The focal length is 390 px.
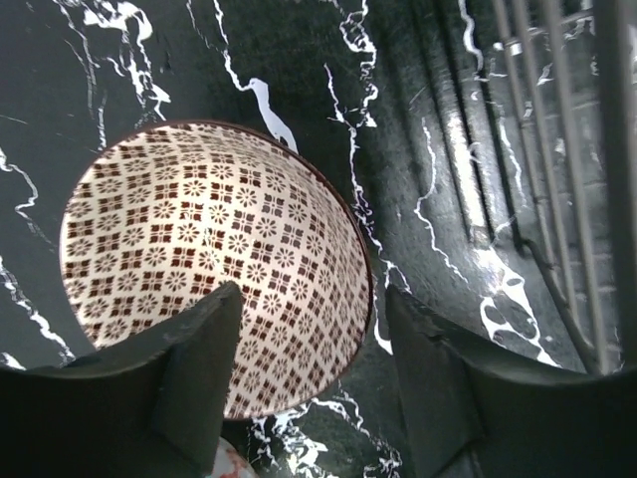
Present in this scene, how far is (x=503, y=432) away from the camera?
2.24 inches

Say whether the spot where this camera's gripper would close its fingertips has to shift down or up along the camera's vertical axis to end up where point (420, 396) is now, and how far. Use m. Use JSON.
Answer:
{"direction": "down", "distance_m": 0.020}

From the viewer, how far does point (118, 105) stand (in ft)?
0.60

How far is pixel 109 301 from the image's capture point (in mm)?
158

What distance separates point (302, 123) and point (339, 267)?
0.225 feet

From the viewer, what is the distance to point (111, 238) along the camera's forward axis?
0.16 meters

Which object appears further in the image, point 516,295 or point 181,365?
point 516,295

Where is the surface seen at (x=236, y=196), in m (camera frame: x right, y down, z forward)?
(-0.038, -0.021, 0.177)

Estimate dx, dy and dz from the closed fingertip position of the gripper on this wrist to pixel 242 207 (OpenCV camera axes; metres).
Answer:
(-0.034, -0.035, 0.030)

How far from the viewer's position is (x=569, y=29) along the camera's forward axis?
0.15 m

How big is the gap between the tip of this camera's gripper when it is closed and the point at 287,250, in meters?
0.04

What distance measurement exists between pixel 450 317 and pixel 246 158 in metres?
0.13

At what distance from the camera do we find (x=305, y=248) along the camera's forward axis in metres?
0.18

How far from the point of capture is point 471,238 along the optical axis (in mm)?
184

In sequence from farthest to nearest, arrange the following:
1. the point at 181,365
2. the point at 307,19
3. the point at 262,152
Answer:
the point at 307,19
the point at 262,152
the point at 181,365

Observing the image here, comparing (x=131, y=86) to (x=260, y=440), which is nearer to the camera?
(x=131, y=86)

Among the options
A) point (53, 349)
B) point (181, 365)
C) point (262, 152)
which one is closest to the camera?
point (181, 365)

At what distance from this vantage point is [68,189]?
0.654ft

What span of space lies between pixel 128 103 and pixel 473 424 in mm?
191

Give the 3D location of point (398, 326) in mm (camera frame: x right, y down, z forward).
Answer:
(25, 26, 123)

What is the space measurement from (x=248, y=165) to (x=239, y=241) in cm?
4.1

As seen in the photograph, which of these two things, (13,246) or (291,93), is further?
(13,246)

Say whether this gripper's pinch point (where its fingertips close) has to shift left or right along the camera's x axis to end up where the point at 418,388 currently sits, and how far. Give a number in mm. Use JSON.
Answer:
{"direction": "right", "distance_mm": 27}

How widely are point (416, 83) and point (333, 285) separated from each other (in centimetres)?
9.4

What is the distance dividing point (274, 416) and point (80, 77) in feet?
0.68

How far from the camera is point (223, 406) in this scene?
11.7 cm

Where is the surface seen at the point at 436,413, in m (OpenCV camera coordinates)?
(0.026, 0.038, 0.085)
